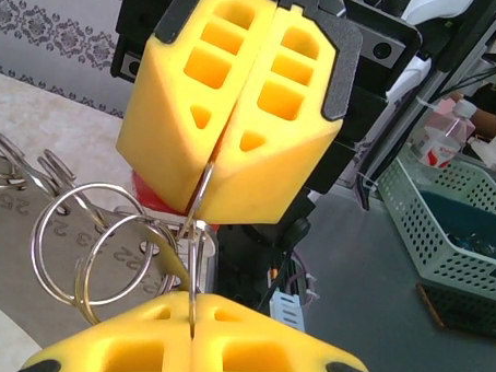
Does the bottle measure less than 20 centimetres from side to side? Answer: Yes.
what's the real distance the white basket at pixel 440,262 to the bottle at pixel 445,134 Answer: 24.1 centimetres.
What is the true length of the bottle, not its size in pixels? Answer: 16.1 centimetres.
Checking: how far is the bottle from my camera right now? Answer: 75.8 centimetres.
